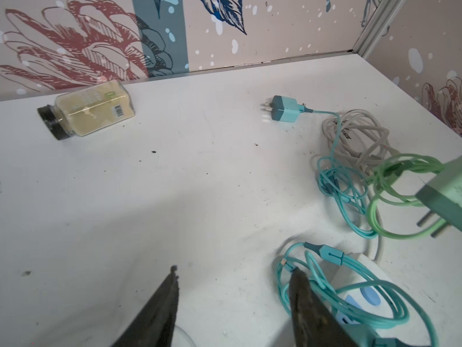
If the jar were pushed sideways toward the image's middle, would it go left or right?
Right
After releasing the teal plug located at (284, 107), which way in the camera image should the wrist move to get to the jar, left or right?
Left
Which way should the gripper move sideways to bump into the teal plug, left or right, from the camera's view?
Right
